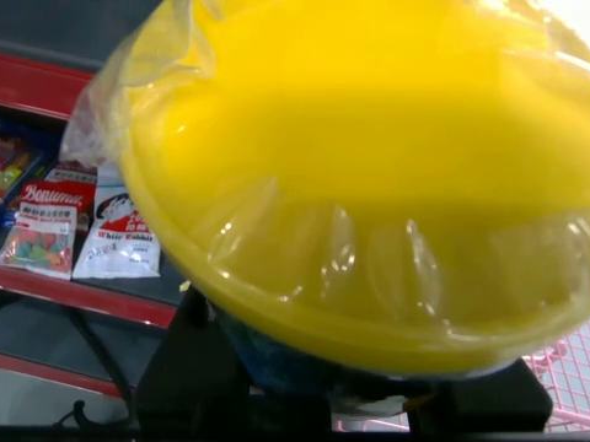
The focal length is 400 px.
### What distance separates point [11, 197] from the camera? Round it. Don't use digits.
seventy centimetres

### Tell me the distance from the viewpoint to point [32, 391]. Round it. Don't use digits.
ninety-six centimetres

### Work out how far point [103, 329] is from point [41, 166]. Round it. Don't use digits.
forty-five centimetres

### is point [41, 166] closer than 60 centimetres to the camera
no

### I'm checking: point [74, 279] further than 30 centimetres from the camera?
yes

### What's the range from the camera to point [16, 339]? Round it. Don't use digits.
ninety-six centimetres

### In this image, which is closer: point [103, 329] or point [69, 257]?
point [69, 257]

